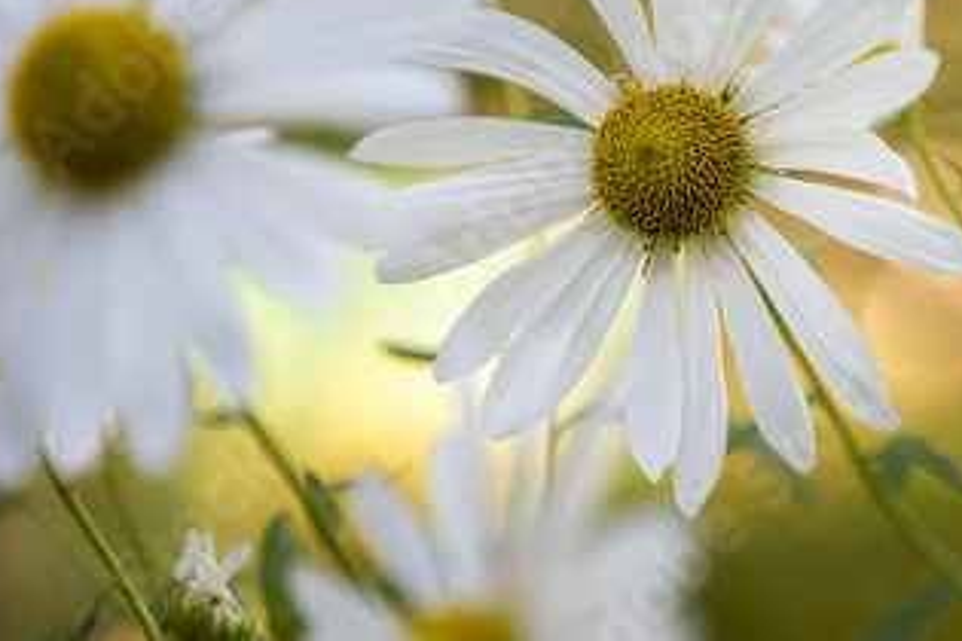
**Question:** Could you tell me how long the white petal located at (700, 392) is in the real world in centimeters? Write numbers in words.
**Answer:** Three centimetres

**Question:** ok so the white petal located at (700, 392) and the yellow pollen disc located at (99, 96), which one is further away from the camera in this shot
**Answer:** The white petal

